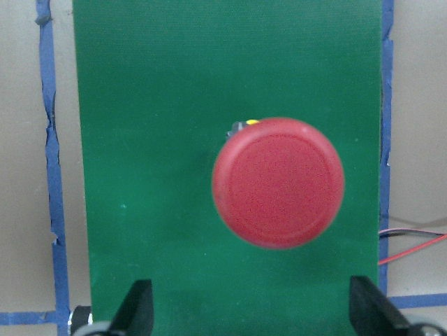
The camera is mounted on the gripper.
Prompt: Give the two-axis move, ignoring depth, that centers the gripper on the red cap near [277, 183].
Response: Right by 12mm, up by 53mm.

